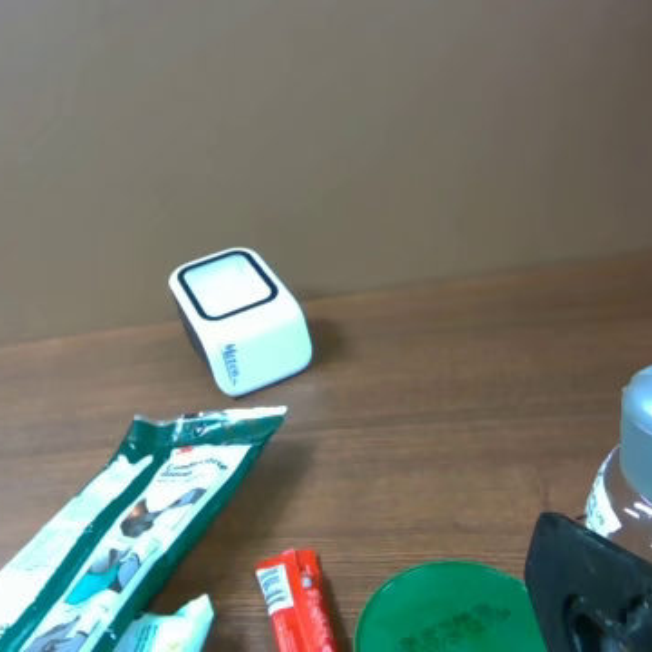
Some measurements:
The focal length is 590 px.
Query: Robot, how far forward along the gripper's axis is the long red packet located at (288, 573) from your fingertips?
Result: 15.1cm ahead.
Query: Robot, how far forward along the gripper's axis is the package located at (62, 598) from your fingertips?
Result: 14.2cm ahead.
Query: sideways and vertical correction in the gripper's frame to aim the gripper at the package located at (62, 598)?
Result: The sideways and vertical offset from the gripper's axis to the package located at (62, 598) is 9.4cm to the left and 18.1cm down.
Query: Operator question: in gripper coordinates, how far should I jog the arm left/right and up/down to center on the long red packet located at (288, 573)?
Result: The in-plane displacement from the gripper axis to the long red packet located at (288, 573) amounts to 2.2cm to the right and 17.2cm down.
